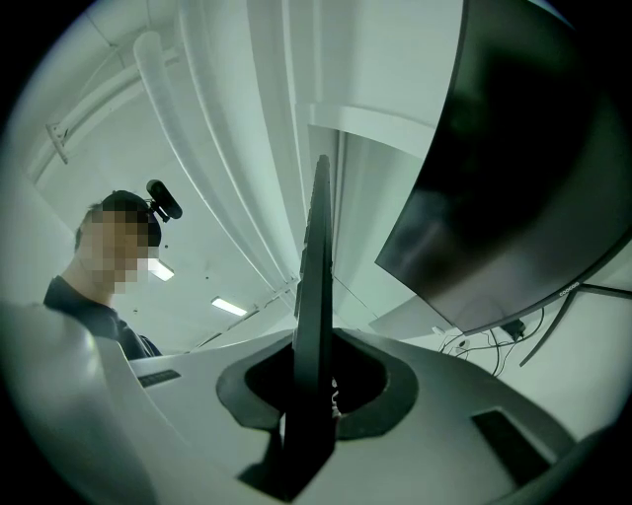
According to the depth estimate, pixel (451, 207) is 8 inches from the camera.
